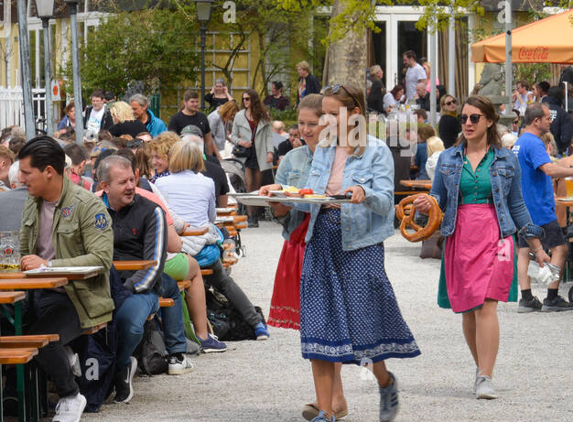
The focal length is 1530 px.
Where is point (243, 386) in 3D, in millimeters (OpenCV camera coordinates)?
(-284, 1153, 10114)

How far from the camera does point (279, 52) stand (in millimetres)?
36075

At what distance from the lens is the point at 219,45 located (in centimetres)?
3652

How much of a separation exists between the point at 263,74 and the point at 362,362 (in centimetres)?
2789

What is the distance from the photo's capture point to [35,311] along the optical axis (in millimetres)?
8950

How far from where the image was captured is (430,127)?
2084 cm

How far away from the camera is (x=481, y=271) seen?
927 centimetres

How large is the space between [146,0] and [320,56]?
169 inches

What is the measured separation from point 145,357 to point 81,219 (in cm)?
190

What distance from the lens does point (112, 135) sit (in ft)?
59.0

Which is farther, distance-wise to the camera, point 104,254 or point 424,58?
point 424,58

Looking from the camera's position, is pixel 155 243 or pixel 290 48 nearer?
pixel 155 243

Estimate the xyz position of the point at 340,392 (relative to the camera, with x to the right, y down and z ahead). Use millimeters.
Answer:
(309, 1027, 8703)

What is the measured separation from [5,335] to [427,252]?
9444 millimetres

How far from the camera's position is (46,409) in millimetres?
9371

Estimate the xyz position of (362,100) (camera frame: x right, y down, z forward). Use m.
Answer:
(0.42, -0.62, 8.49)

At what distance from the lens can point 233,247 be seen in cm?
1602

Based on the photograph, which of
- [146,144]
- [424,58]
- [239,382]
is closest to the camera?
[239,382]

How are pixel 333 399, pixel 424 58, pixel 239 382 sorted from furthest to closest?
pixel 424 58, pixel 239 382, pixel 333 399

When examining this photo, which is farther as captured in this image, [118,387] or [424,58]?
[424,58]

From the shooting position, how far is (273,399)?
9603mm

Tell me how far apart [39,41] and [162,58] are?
9311 mm

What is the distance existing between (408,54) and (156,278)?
23066 millimetres
